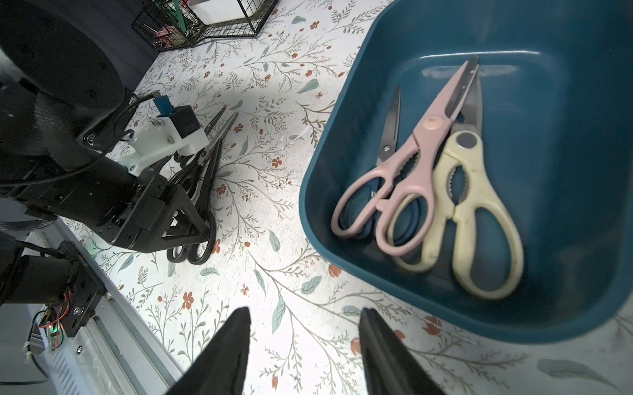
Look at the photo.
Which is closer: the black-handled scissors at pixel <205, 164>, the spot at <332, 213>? The spot at <332, 213>.
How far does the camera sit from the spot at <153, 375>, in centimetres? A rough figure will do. 25 cm.
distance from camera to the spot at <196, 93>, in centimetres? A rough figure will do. 44 cm.
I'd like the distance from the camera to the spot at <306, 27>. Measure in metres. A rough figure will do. 0.37 m.
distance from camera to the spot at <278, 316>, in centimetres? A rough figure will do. 21 cm.
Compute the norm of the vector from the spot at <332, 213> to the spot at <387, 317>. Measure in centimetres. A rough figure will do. 9 cm.
